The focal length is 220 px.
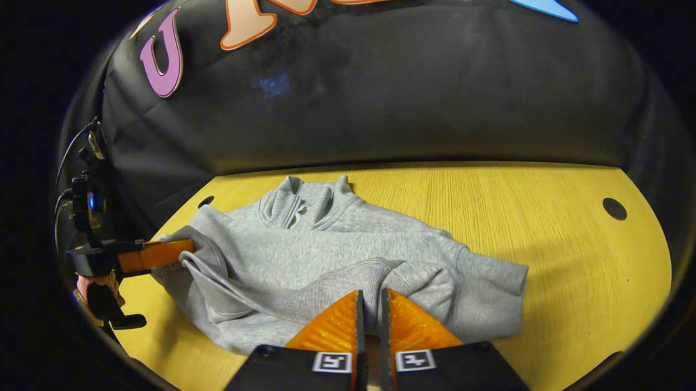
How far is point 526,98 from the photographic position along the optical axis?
0.220 m

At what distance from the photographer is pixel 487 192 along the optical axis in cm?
26.3

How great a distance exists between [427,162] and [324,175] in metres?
0.197

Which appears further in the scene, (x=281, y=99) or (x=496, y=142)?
(x=281, y=99)

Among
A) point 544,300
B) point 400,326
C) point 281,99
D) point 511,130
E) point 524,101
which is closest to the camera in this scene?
point 400,326

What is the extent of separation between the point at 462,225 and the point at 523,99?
254 mm

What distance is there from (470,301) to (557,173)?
31.9 cm

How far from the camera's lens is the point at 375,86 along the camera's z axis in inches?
11.54

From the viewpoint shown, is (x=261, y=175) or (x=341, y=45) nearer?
(x=341, y=45)

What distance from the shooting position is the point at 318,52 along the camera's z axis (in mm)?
273

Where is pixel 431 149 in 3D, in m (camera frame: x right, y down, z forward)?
(0.137, -0.089, 0.338)

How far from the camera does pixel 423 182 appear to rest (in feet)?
1.052

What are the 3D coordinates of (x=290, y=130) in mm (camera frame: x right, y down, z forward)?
(-111, -138, 385)

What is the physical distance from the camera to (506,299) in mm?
113

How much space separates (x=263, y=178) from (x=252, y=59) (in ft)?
1.013

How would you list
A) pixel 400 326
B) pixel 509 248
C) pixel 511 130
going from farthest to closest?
pixel 511 130, pixel 509 248, pixel 400 326

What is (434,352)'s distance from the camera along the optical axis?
56 mm

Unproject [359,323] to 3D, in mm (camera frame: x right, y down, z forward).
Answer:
(4, 72, 91)

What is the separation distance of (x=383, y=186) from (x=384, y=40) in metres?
0.266

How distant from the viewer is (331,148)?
39.1cm

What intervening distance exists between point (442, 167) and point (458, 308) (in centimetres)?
27.9

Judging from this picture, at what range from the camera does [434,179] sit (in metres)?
0.320

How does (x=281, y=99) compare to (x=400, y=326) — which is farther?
(x=281, y=99)
